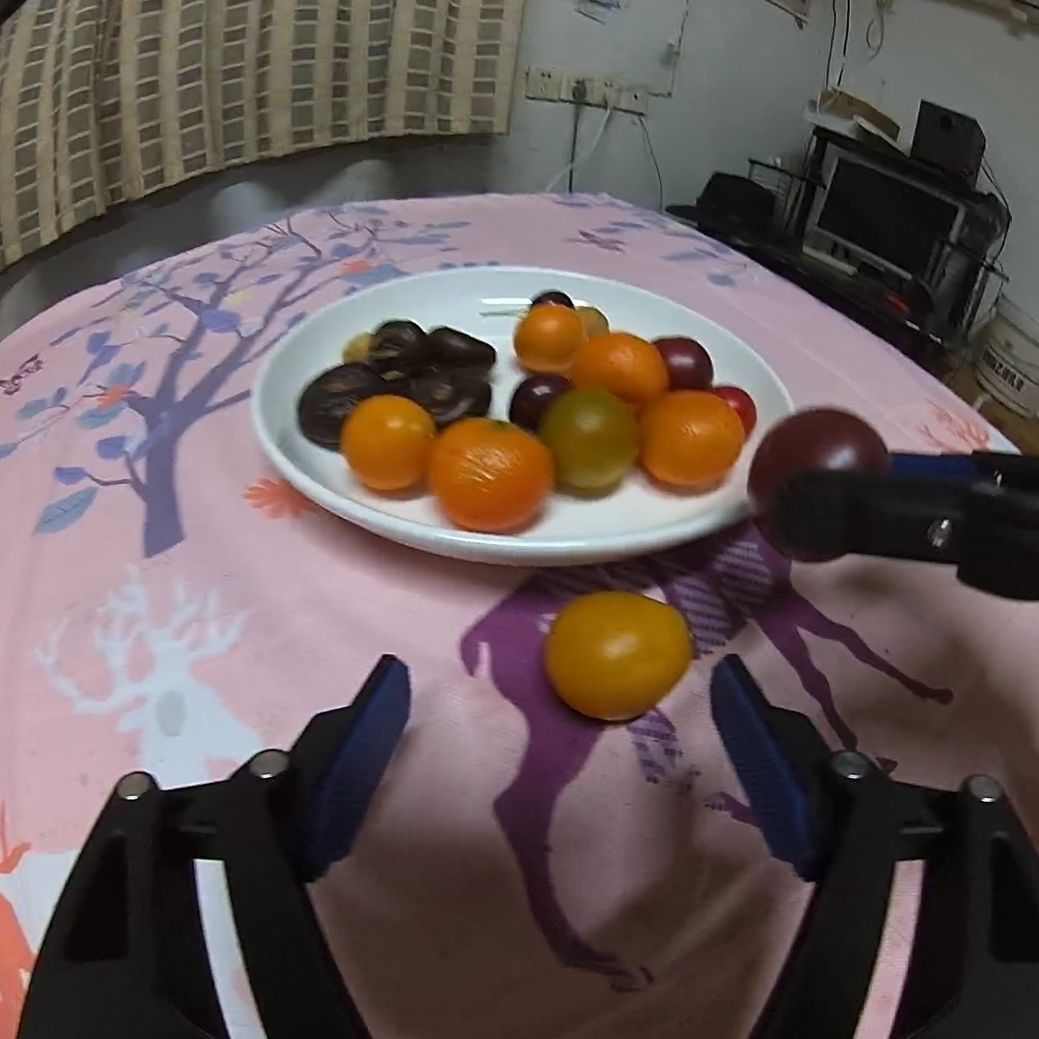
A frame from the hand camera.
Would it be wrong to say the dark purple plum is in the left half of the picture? Yes.
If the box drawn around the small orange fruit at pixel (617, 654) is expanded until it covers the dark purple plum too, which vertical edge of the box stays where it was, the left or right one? Left.
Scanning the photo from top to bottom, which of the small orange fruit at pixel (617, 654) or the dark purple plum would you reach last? The small orange fruit.
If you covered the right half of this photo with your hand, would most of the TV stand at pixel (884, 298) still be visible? No.
